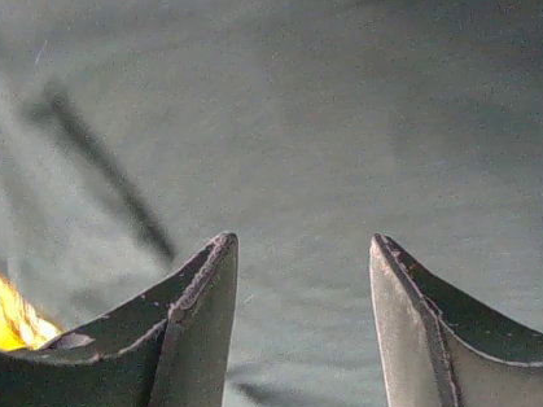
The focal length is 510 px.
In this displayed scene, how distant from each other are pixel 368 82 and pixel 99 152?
153 millimetres

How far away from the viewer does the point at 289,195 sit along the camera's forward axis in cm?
20.6

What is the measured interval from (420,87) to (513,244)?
6.7 centimetres

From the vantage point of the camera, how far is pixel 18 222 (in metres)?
0.368

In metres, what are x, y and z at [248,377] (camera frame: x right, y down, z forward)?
(-0.016, 0.124, 0.369)

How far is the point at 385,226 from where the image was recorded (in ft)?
0.630

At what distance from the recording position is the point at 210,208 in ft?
0.790

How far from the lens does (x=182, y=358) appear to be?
88mm

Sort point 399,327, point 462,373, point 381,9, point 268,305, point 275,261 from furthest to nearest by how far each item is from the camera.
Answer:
point 268,305 > point 275,261 > point 381,9 > point 399,327 > point 462,373

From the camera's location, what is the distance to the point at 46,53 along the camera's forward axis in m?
0.214

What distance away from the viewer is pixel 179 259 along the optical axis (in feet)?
0.964

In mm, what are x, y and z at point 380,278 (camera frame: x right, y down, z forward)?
(28, 19, 130)

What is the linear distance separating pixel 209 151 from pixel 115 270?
16.9cm

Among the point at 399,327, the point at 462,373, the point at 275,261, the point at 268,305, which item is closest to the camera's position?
the point at 462,373

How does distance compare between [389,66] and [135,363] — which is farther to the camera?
[389,66]

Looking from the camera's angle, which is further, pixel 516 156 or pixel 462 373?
pixel 516 156

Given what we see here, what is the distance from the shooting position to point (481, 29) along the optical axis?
0.121 m

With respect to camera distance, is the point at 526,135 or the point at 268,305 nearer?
the point at 526,135

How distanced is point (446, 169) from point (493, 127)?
0.023 meters

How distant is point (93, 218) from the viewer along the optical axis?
0.308 m

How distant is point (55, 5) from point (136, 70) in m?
0.036

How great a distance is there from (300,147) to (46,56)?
116mm

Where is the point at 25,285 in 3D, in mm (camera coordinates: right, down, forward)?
(-214, 71, 461)
